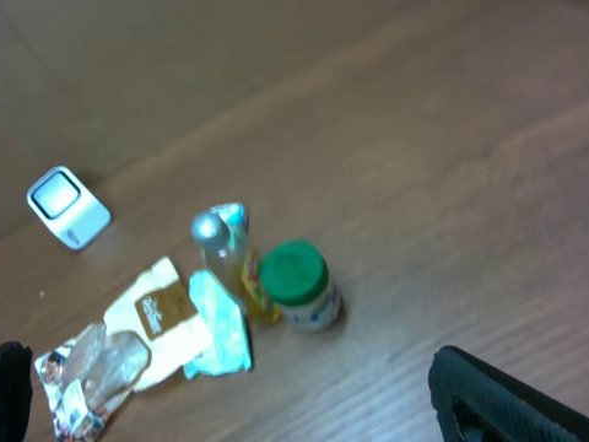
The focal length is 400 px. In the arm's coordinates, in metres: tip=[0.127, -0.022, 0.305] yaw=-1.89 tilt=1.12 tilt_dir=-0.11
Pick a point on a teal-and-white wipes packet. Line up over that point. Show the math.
Teal-and-white wipes packet: at (223, 360)
Going straight down, the gripper lands: below the image
Gap right in the image: about -0.152 m
Gap up in the image: about 0.111 m
Image right, in the arm's axes = (cos(yaw), sin(yaw)) = (cos(-1.89), sin(-1.89)) = (-0.314, -0.949)
Image up, in the arm's axes = (-sin(yaw), cos(yaw)) = (0.949, -0.314)
Move = gap right * image right + gap up * image up = -0.152 * (-0.314, -0.949) + 0.111 * (0.949, -0.314) = (0.153, 0.109) m
Goal = tip + move = (0.127, -0.022) + (0.153, 0.109) = (0.280, 0.087) m
Distance to move = sqrt(0.153^2 + 0.109^2) = 0.188 m
Lined up before the move (within 0.02 m)? 0.188 >= 0.02, so no
